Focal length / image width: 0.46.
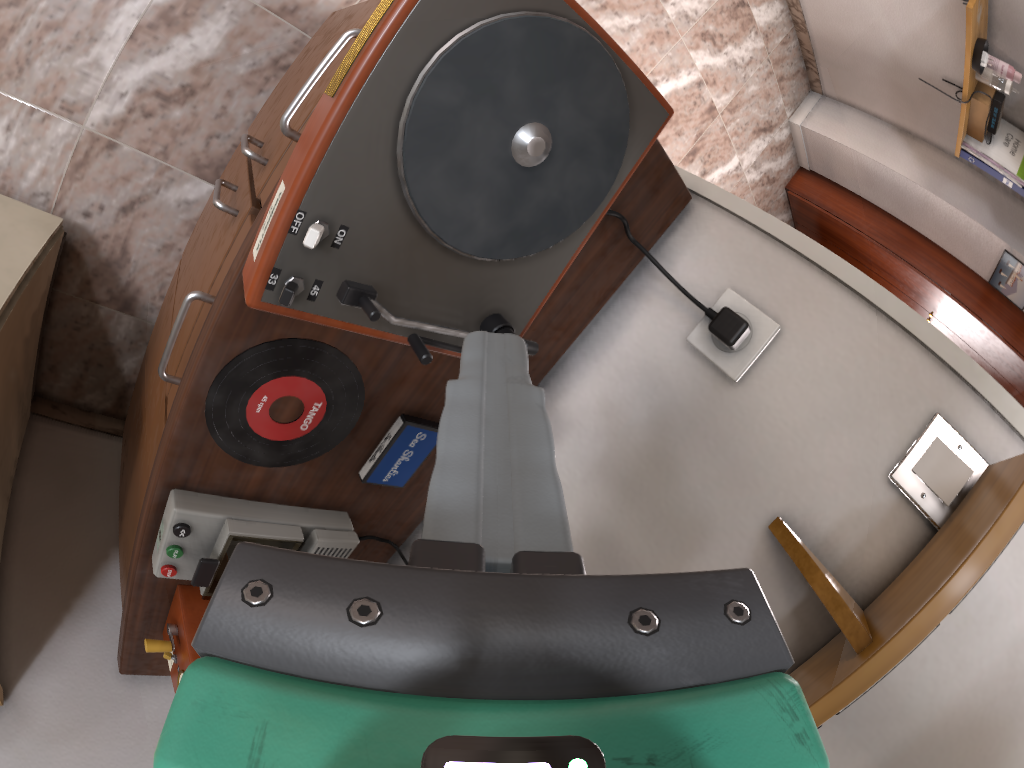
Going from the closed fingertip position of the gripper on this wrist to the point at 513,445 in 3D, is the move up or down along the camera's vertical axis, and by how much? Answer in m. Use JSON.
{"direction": "down", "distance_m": 0.025}

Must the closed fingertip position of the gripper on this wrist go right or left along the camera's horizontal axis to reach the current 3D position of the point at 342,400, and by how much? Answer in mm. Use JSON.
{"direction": "left", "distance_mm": 174}

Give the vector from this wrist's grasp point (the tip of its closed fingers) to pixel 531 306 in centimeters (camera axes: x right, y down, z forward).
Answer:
(2.6, -6.4, 28.0)

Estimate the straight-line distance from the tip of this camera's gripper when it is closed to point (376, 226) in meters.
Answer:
0.20

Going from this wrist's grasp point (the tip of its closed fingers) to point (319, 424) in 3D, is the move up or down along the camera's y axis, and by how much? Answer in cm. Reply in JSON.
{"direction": "down", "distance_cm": 5.5}

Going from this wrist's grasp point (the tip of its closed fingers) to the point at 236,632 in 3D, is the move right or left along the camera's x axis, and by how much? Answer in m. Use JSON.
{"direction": "left", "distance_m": 0.028}

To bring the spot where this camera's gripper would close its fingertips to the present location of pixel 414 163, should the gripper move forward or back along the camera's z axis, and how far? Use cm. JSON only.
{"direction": "forward", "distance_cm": 11.7}

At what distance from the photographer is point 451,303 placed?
0.40m

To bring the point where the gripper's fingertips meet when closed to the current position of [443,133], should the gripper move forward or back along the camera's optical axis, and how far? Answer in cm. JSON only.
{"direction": "forward", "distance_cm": 11.2}

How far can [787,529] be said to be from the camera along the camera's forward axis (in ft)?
1.27

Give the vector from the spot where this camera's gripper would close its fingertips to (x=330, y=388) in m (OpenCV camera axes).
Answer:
(-0.181, 0.016, 0.290)

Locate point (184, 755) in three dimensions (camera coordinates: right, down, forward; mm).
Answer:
(-34, 39, 29)

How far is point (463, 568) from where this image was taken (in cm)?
7.0

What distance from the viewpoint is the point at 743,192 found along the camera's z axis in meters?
1.91

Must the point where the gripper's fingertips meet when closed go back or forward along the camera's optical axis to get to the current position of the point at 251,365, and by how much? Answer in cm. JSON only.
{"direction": "forward", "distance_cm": 22.2}

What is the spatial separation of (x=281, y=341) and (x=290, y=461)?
165mm

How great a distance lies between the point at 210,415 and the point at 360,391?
16.3cm

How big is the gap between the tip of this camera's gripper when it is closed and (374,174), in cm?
19.7

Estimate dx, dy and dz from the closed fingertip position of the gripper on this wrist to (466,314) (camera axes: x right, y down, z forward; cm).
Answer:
(-3.4, -5.1, 24.4)
